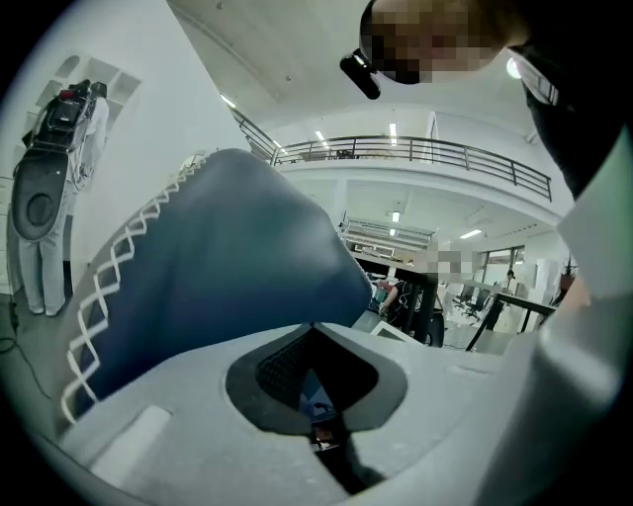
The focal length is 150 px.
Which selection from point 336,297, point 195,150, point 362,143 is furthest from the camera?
point 362,143

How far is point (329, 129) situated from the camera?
5.414 m

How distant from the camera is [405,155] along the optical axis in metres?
2.804

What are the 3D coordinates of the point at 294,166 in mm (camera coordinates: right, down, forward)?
(-561, -2298, 3723)

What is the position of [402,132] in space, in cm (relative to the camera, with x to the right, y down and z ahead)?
(332.4, -450.9, 432.2)

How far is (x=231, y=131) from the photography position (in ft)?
5.248

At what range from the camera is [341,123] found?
4908mm

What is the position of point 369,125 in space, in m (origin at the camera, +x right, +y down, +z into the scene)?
(2.115, -4.893, 4.578)

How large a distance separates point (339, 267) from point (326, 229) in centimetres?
8.2

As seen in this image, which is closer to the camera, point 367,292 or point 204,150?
point 367,292

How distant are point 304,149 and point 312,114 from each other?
149.4 cm

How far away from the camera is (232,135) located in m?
1.639

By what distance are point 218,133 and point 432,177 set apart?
367.7 centimetres

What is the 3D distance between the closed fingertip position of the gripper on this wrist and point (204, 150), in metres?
2.243

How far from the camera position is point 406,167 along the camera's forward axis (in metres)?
2.476

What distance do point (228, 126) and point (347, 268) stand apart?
8.092 ft

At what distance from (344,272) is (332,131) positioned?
7.411 m

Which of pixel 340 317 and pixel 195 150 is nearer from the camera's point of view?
pixel 340 317

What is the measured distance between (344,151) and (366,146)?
600 mm

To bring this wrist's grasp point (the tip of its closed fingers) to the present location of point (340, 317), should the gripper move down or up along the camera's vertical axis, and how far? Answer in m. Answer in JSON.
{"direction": "down", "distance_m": 0.093}

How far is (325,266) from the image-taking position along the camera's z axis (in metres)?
0.279

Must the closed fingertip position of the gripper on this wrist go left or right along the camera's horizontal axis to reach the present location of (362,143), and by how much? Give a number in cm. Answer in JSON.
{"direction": "right", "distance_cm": 118.8}

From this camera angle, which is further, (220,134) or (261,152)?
(261,152)

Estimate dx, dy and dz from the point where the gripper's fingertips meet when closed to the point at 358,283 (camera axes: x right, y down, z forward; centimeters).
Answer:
(9.5, 2.3, 23.0)

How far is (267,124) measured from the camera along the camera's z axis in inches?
186.31

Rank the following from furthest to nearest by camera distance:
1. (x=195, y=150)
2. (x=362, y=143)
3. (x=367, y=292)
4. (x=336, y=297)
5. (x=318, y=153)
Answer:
(x=318, y=153)
(x=362, y=143)
(x=195, y=150)
(x=367, y=292)
(x=336, y=297)

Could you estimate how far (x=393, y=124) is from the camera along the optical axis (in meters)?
4.021
